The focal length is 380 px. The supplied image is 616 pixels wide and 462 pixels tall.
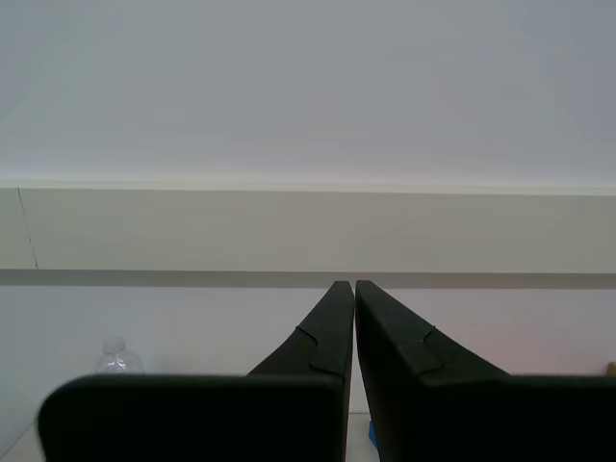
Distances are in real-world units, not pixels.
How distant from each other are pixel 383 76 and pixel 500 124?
157 millimetres

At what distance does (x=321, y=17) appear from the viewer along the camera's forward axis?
0.418 m

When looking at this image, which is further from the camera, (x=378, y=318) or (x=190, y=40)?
(x=190, y=40)

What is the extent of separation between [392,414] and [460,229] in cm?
45.9

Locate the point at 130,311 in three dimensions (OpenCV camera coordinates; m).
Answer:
(-0.244, 0.111, 0.516)

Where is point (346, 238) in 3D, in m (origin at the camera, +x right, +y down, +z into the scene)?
(0.049, 0.010, 0.490)

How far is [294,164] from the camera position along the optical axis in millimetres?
471

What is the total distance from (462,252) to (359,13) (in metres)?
0.318

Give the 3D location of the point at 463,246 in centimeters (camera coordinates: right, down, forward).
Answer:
(20.4, 2.2, 49.6)

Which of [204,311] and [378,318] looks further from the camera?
[204,311]

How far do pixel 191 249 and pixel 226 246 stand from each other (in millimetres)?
46

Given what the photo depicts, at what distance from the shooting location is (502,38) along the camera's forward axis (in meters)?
0.429

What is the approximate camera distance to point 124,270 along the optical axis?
1.635ft

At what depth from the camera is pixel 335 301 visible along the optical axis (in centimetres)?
8.7

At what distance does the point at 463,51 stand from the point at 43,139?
508 mm

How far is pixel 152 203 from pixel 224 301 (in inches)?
6.32

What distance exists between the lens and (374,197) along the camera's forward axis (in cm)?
47.2

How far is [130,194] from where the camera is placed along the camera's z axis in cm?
46.2

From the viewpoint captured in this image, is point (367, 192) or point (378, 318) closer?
point (378, 318)

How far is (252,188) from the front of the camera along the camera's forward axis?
46.9 cm

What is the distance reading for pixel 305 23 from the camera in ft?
1.376
